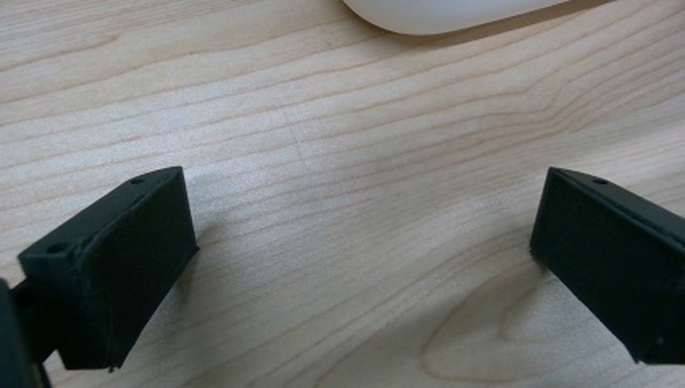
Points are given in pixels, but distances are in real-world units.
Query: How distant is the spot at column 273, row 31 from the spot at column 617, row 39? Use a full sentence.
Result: The spot at column 617, row 39 and the spot at column 273, row 31 sit about 12.4 centimeters from each other.
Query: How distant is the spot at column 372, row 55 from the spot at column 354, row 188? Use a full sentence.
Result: The spot at column 354, row 188 and the spot at column 372, row 55 sit about 5.0 centimeters from each other.
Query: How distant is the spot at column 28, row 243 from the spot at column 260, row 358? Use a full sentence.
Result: The spot at column 260, row 358 and the spot at column 28, row 243 sit about 7.1 centimeters from each other.
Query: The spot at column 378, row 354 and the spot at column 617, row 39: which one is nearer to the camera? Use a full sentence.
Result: In this photo, of the spot at column 378, row 354 and the spot at column 617, row 39, the one closer to the camera is the spot at column 378, row 354.
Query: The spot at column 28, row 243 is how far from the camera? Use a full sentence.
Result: The photo places the spot at column 28, row 243 at a depth of 9.4 centimeters.
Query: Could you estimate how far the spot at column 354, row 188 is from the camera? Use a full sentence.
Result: The distance from the camera to the spot at column 354, row 188 comes out to 10.2 centimeters.
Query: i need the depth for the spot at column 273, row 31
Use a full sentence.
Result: Along the camera's viewing axis, the spot at column 273, row 31 is 12.3 centimeters out.
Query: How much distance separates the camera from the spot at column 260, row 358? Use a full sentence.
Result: The spot at column 260, row 358 has a depth from the camera of 8.5 centimeters.
